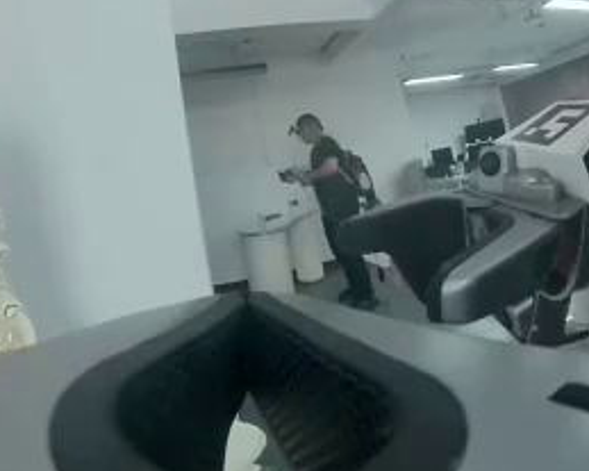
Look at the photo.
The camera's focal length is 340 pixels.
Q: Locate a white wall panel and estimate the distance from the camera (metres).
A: (73, 103), 0.78 m
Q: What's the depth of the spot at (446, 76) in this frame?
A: 3.91 m
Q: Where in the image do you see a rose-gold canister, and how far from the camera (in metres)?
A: not found
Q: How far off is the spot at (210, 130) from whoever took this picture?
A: 3.14 m
